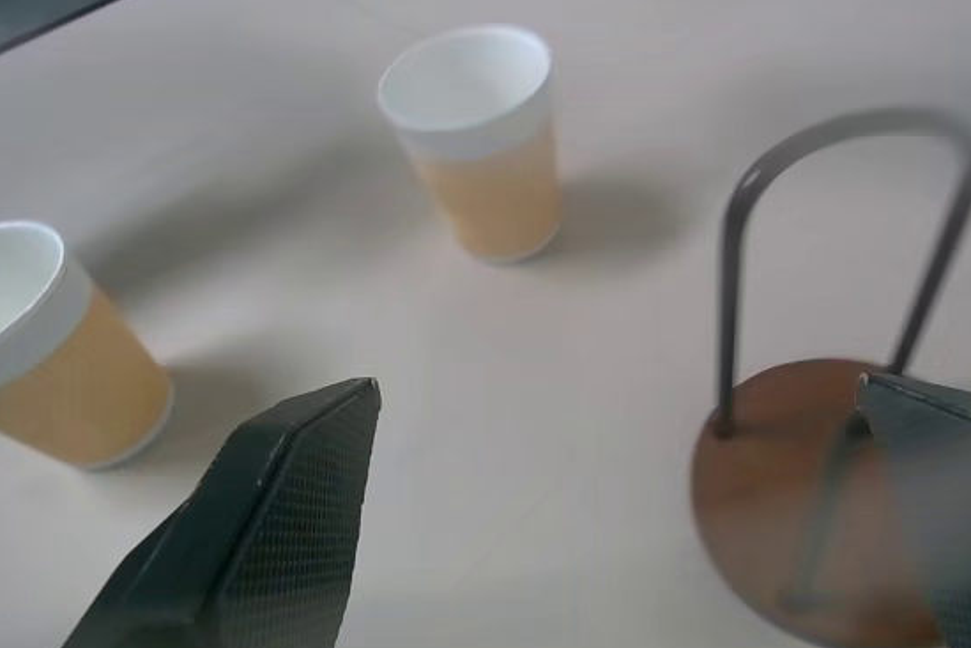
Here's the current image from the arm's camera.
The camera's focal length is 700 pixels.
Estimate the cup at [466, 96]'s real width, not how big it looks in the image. About 2.4 inches.
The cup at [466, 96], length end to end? Looks like 4.0 inches.
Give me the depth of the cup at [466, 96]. I'd say 12.1 inches.
